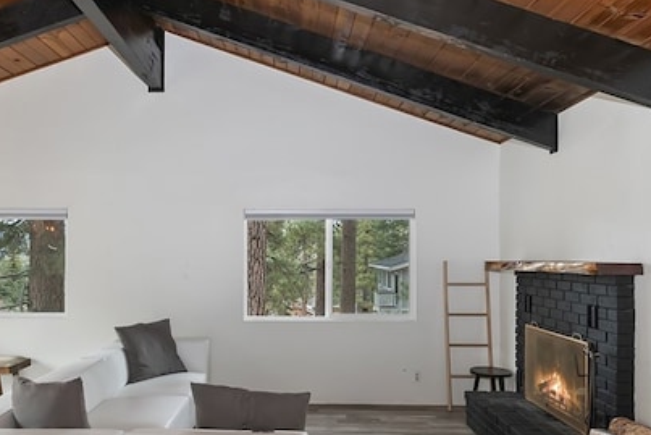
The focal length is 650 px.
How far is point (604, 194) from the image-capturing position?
451cm

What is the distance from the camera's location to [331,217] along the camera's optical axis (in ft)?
21.4

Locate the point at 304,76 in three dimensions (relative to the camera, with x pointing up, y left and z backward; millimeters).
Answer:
(1386, 215, -6475)

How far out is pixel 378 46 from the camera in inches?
192

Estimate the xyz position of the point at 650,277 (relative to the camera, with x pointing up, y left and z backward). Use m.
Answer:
(-0.35, -1.89, -3.92)

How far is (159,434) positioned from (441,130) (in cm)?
456

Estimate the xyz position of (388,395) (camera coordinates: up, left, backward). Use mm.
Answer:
(-1767, -620, -6453)

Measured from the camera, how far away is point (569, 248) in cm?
507

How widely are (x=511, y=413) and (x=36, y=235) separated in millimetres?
4762

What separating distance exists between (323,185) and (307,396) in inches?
140

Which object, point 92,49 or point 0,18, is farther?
point 92,49

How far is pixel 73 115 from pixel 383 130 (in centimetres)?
311

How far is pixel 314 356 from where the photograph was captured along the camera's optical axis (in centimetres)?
644

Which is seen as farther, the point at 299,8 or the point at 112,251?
the point at 112,251

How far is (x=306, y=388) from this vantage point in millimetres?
6407

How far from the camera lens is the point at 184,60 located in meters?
6.48

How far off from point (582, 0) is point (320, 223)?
3727 millimetres

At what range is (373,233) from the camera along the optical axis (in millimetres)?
6657

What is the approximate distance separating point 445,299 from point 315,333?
4.34 ft

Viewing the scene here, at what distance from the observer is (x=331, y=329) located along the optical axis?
6.48 meters

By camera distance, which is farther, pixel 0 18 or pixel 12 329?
pixel 12 329
